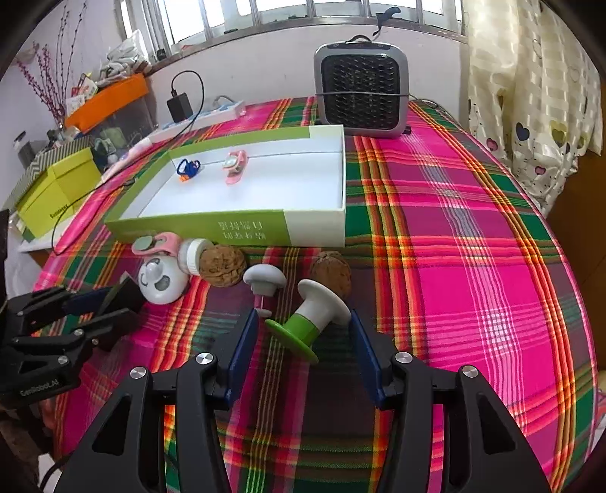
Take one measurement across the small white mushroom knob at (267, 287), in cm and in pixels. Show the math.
Real size ≈ 2.1 cm
Endpoints: (253, 294), (286, 280)
Size in the image = √((286 - 253)² + (294 - 280)²) = 36 px
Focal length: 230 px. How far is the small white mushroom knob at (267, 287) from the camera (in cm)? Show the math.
Depth = focal length · real size / size in the image = 230 · 2.1 / 36 = 13.4 cm
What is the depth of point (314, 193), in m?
0.203
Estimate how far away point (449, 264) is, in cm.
14.0
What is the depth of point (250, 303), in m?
0.143
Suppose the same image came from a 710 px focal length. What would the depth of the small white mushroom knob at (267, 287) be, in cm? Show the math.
Depth = focal length · real size / size in the image = 710 · 2.1 / 36 = 41.4 cm
